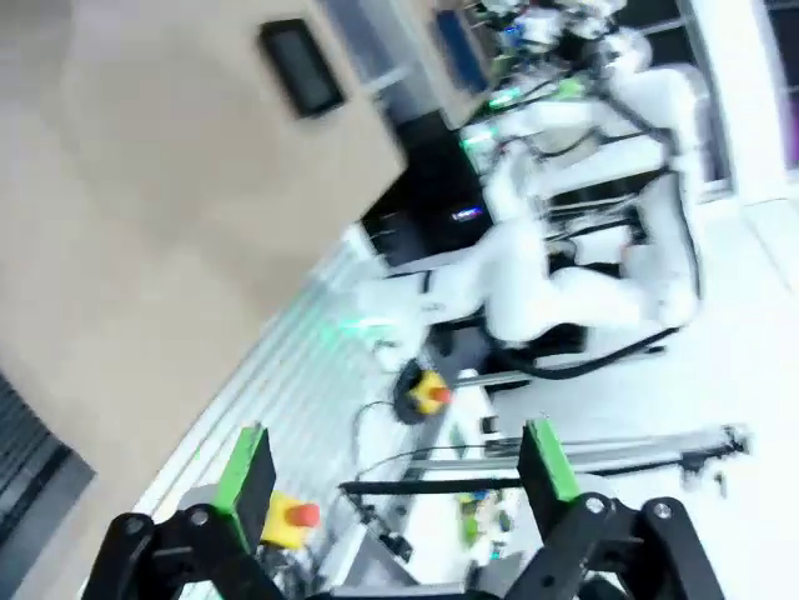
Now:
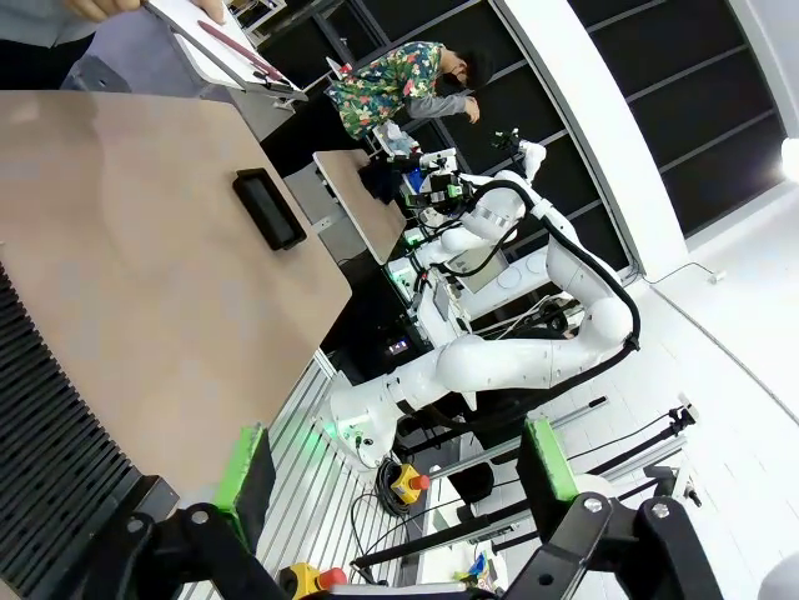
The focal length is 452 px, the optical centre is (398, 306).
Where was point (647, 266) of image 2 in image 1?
[742, 186]
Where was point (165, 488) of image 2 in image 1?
[80, 461]
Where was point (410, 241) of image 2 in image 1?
[493, 105]
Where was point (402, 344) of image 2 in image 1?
[469, 213]
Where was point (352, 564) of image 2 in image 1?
[341, 487]
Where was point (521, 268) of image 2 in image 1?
[616, 152]
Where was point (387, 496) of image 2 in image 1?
[402, 404]
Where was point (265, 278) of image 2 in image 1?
[280, 156]
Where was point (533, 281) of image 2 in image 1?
[626, 169]
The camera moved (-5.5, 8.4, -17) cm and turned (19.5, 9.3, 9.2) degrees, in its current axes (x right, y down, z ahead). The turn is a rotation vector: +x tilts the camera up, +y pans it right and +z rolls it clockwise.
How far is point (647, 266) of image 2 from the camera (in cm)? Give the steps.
Same point in image 1: (742, 186)
Lens distortion: too large to triangulate
Depth by eye ≈ 452.1 cm
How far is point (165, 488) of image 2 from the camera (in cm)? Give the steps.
Same point in image 1: (80, 461)
Lens distortion: too large to triangulate
Depth by eye ≈ 35.0 cm
